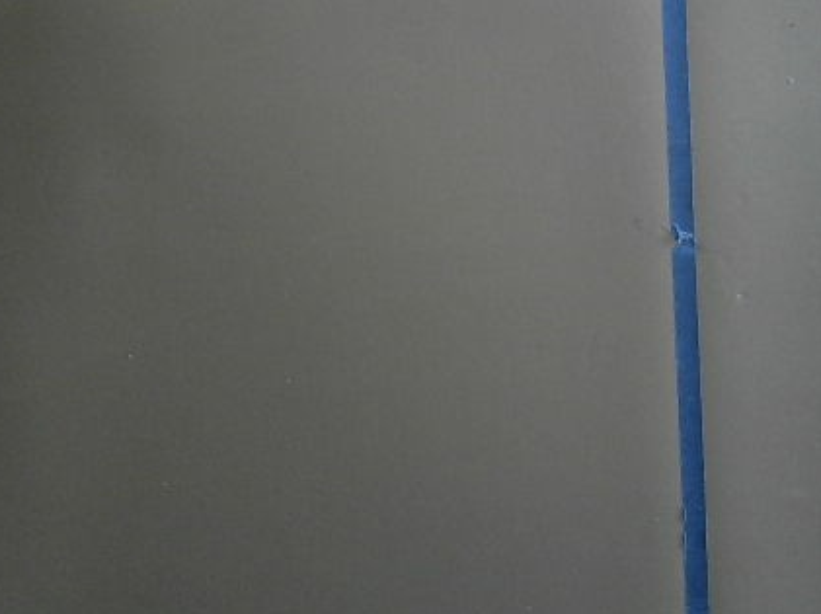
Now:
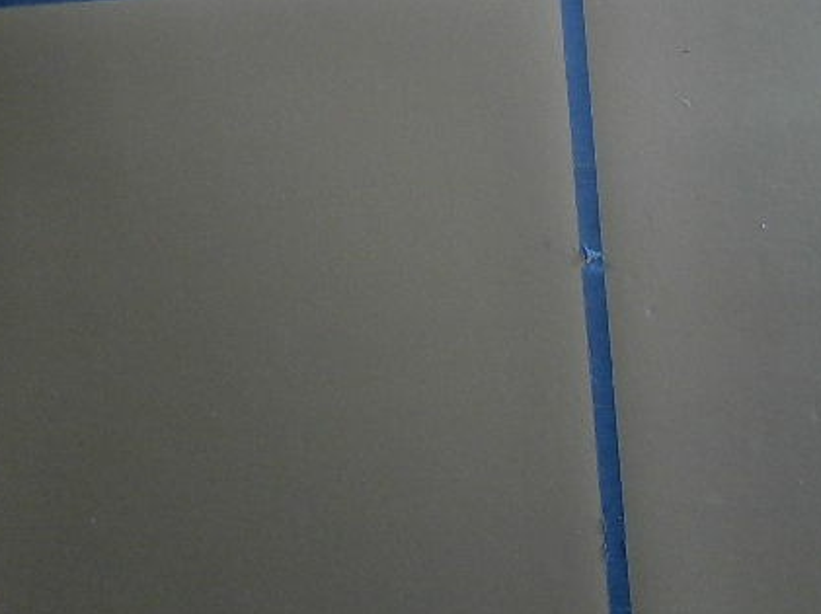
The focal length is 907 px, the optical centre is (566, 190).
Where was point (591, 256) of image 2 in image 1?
[683, 237]
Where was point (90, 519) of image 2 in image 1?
[162, 484]
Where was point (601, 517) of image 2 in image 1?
[682, 506]
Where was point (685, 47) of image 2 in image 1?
[791, 21]
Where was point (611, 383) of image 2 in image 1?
[697, 369]
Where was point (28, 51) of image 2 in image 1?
[109, 4]
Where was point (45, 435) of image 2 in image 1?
[118, 398]
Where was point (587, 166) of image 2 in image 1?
[682, 143]
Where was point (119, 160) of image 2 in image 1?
[200, 120]
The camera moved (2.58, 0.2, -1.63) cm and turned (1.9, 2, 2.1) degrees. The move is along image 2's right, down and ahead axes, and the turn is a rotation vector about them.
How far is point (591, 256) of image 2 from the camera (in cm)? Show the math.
Match in image 1: (683, 237)
Lens distortion: small
Without the rotation = (683, 237) rotated by (-1.9, -2, -2.1) degrees = (653, 263)
Shift in x = 653 - 591 = 62 px
Pixels from centre = 653 - 566 = 87 px
Depth = (focal length * move right - pixels from centre * move ahead) / shift = (907 * 2.58 - 87 * (-1.63)) / 62 = (2340.06 - (-141.81)) / 62 = 2481.87 / 62 = 40.0 cm
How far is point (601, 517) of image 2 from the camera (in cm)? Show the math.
Match in image 1: (682, 506)
Lens distortion: small
Without the rotation = (682, 506) rotated by (-1.9, -2, -2.1) degrees = (663, 535)
Shift in x = 663 - 601 = 62 px
Pixels from centre = 663 - 566 = 97 px
Depth = (focal length * move right - pixels from centre * move ahead) / shift = (907 * 2.58 - 97 * (-1.63)) / 62 = (2340.06 - (-158.11)) / 62 = 2498.17 / 62 = 40.3 cm
